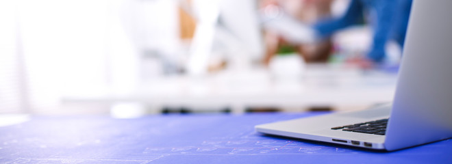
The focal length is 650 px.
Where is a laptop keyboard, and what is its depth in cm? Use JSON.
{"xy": [366, 127], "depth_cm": 130.3}
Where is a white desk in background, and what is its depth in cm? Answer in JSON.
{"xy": [255, 89], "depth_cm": 255.5}
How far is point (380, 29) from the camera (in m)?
3.44
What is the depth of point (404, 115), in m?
1.20
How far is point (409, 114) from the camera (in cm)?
120.5
